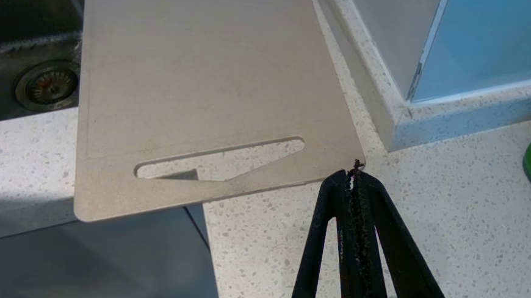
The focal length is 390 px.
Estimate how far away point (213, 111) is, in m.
0.377
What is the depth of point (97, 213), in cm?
32.6
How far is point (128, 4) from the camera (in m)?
0.439
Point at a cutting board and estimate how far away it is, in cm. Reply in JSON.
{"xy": [210, 81], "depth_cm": 39.3}
